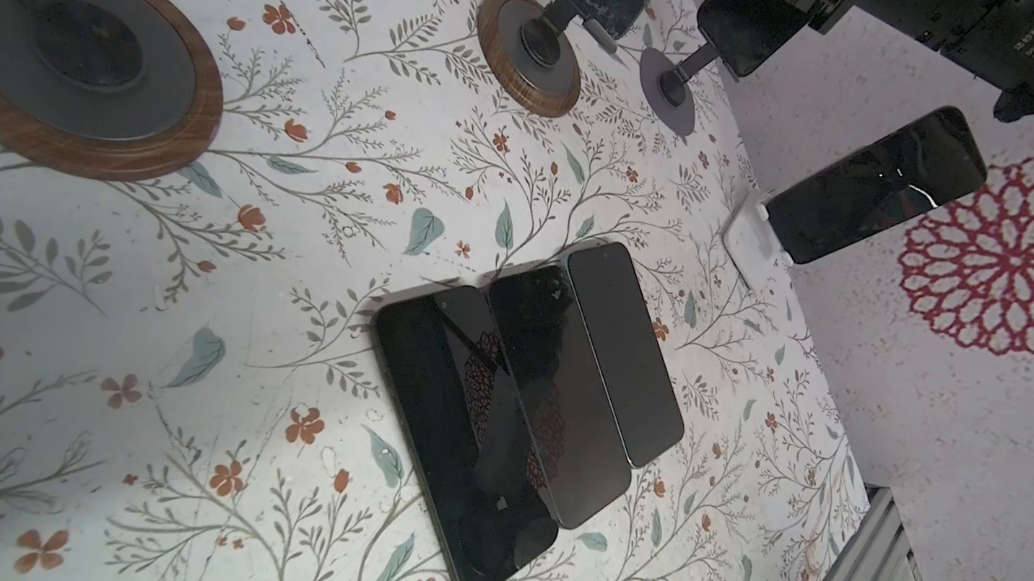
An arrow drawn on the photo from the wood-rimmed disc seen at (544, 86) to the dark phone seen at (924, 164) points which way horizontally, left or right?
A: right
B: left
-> A
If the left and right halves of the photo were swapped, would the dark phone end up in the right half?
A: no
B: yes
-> A
